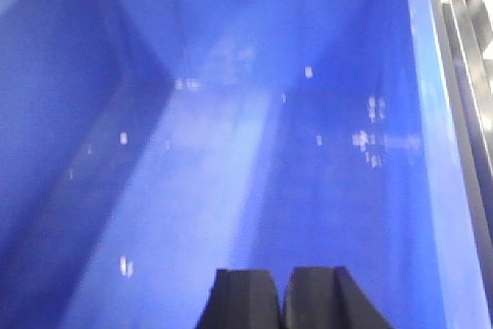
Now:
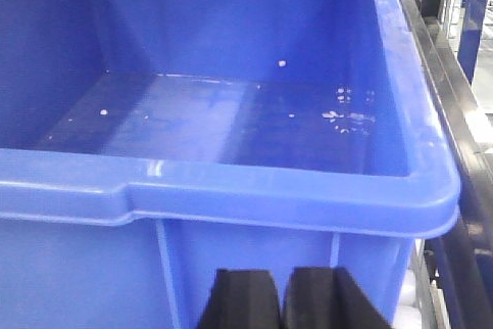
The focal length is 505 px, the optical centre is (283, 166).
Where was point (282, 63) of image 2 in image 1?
[309, 74]
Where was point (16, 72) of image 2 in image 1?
[30, 122]
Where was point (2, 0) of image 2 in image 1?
[8, 52]
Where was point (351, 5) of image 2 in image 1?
[387, 17]
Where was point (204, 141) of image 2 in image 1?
[229, 179]
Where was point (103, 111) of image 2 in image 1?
[123, 138]
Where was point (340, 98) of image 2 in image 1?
[372, 116]
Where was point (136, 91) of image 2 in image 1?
[155, 107]
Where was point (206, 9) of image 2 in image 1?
[227, 18]
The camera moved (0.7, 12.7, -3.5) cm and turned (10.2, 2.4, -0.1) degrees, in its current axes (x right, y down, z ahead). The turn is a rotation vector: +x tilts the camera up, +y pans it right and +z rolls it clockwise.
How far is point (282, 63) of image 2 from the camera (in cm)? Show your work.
Match in image 1: (309, 74)
Lens distortion: small
With the camera's turn undone = (309, 74) rotated by (-10.2, -2.4, 0.1) degrees = (288, 165)
Shift in y = 165 - 63 = 102 px
Pixels from centre = 165 - 166 = -1 px
Depth = (focal length * move down - pixels from centre * move ahead) / shift = (505 * 12.7 - (-1) * (-3.5)) / 102 = (6413.5 - 3.5) / 102 = 6410 / 102 = 62.8 cm
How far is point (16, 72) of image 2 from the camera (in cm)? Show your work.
Match in image 1: (30, 122)
Lens distortion: small
With the camera's turn undone = (30, 122) rotated by (-10.2, -2.4, 0.1) degrees = (3, 212)
Shift in y = 212 - 72 = 140 px
Pixels from centre = 212 - 166 = 46 px
Depth = (focal length * move down - pixels from centre * move ahead) / shift = (505 * 12.7 - 46 * (-3.5)) / 140 = (6413.5 - (-161)) / 140 = 6574.5 / 140 = 47.0 cm
